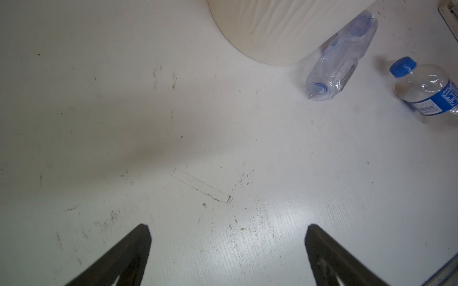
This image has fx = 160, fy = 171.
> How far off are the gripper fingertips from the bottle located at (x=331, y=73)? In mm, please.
That's about 247mm.
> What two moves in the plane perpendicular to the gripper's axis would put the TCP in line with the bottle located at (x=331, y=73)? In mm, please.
Move 149mm right and 67mm up.
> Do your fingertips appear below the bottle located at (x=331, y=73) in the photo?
Yes.
